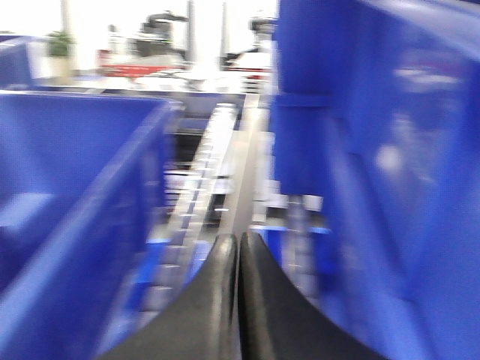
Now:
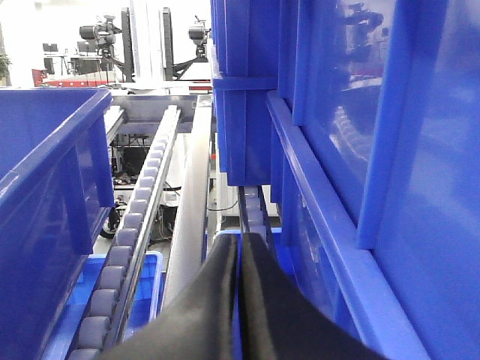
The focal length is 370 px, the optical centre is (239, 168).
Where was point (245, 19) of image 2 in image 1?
[309, 38]
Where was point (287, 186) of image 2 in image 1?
[335, 206]
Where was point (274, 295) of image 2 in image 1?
on the gripper
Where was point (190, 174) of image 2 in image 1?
[242, 178]
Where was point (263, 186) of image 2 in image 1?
[310, 196]
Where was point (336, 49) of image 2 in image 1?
[396, 96]
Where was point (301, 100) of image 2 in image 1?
[357, 129]
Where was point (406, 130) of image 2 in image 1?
[454, 201]
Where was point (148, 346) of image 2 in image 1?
on the gripper
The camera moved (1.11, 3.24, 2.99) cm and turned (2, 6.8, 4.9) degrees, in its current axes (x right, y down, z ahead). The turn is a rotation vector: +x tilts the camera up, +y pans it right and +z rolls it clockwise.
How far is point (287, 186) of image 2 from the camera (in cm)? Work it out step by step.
Match in image 1: (335, 206)
Lens distortion: small
With the camera's turn undone = (335, 206) rotated by (-2, -6.8, -4.9) degrees = (293, 212)
Parallax in y = 212 - 186 = 26 px
Pixels from centre = 212 - 168 = 44 px
Depth = (focal length * move down - pixels from centre * move ahead) / parallax = (370 * 3.24 - 44 * 2.99) / 26 = (1198.8 - 131.56) / 26 = 1067.24 / 26 = 41.0 cm
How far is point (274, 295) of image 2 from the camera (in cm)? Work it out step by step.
Match in image 1: it moves with the camera, so can't triangulate
Depth by eye ≈ 8.0 cm
